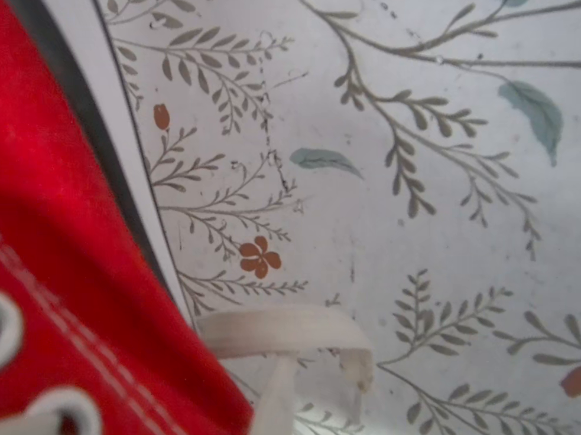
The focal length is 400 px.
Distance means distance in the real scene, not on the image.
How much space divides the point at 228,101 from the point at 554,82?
102mm

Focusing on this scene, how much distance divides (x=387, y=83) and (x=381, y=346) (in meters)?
0.083

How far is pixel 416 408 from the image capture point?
146 mm

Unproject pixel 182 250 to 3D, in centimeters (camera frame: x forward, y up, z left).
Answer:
(14.4, -1.2, 4.1)

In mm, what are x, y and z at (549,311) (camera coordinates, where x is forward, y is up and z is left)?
(149, -27, -76)

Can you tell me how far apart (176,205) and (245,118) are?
39 millimetres

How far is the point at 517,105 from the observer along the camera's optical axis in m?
0.151

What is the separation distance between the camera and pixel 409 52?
15.0 centimetres

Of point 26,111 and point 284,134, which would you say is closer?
point 26,111

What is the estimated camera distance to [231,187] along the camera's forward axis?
5.75 inches

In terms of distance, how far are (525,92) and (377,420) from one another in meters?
0.110

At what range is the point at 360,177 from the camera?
0.148 metres

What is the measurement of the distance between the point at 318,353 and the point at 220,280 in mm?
42

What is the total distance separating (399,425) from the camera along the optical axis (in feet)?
0.478

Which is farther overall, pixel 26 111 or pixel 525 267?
pixel 525 267

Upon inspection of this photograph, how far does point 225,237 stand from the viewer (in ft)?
0.477

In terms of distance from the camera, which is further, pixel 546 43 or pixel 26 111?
pixel 546 43

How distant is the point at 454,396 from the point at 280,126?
0.101 meters

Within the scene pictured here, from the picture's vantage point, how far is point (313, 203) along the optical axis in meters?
0.147

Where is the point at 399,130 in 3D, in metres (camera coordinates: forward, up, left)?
(0.149, 0.027, -0.034)

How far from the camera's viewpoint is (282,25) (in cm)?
14.9
